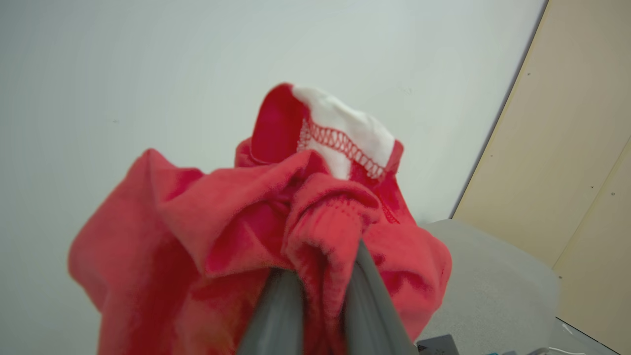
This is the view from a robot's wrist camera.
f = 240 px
Estimate depth: pixel (x=531, y=184). Tell me briefly.
=> Roughly 1090 millimeters from the viewpoint.
Depth to pixel (x=469, y=37), please. Tell me briefly.
=> It's roughly 900 millimeters from the lens.
Could you tell me how far apart pixel (x=531, y=184) and pixel (x=469, y=37) really are? Tell me briefly.
=> It comes to 731 millimeters.
